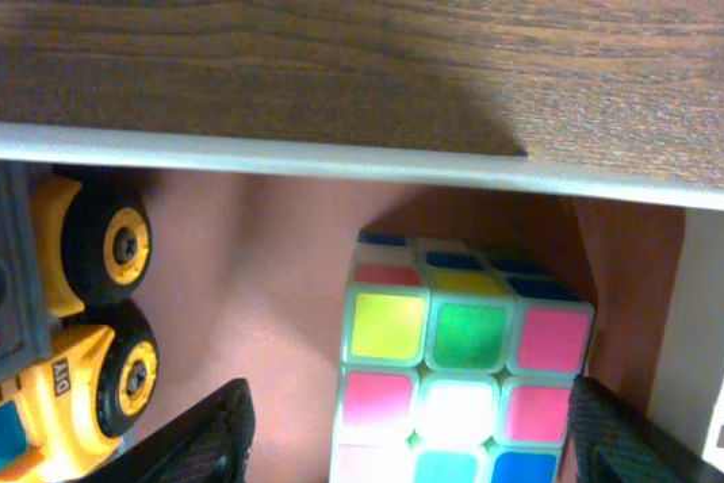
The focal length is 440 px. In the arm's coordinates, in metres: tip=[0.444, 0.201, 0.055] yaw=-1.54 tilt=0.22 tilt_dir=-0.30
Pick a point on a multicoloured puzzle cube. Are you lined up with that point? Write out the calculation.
Multicoloured puzzle cube: pixel (466, 333)
Going straight down, the gripper lands at: (398, 393)
Gap right in the image ≈ 0.014 m
Gap up in the image ≈ 0.014 m
Image right, in the arm's axes = (cos(yaw), sin(yaw)) = (cos(-1.54), sin(-1.54)) = (0.031, -1.000)
Image up, in the arm's axes = (-sin(yaw), cos(yaw)) = (1.000, 0.031)
Move = gap right × image right + gap up × image up = 0.014 × (0.031, -1.000) + 0.014 × (1.000, 0.031) = (0.014, -0.014) m
Target = tip + move = (0.444, 0.201) + (0.014, -0.014) = (0.458, 0.187) m
Length of the move = √(0.014² + (-0.014)²) = 0.01980 m
Lined up (within 0.02 m)? 0.01980 < 0.02, so yes
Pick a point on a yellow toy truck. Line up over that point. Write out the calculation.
Yellow toy truck: pixel (62, 338)
Going straight down, the gripper lands at: (398, 393)
Gap right in the image ≈ -0.088 m
Gap up in the image ≈ 0.005 m
Image right, in the arm's axes = (cos(yaw), sin(yaw)) = (cos(-1.54), sin(-1.54)) = (0.031, -1.000)
Image up, in the arm's axes = (-sin(yaw), cos(yaw)) = (1.000, 0.031)
Move = gap right × image right + gap up × image up = -0.088 × (0.031, -1.000) + 0.005 × (1.000, 0.031) = (0.002, 0.088) m
Target = tip + move = (0.444, 0.201) + (0.002, 0.088) = (0.446, 0.289) m
Length of the move = √(0.002² + 0.088²) = 0.088 m
Lined up before the move (within 0.02 m)? 0.088 ≥ 0.02, so no
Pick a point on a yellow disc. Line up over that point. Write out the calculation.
Yellow disc: pixel (129, 222)
Going straight down, the gripper lands at: (398, 393)
Gap right in the image ≈ -0.069 m
Gap up in the image ≈ 0.035 m
Image right, in the arm's axes = (cos(yaw), sin(yaw)) = (cos(-1.54), sin(-1.54)) = (0.031, -1.000)
Image up, in the arm's axes = (-sin(yaw), cos(yaw)) = (1.000, 0.031)
Move = gap right × image right + gap up × image up = -0.069 × (0.031, -1.000) + 0.035 × (1.000, 0.031) = (0.033, 0.070) m
Target = tip + move = (0.444, 0.201) + (0.033, 0.070) = (0.477, 0.271) m
Length of the move = √(0.033² + 0.070²) = 0.077 m
Lined up before the move (within 0.02 m)? 0.077 ≥ 0.02, so no
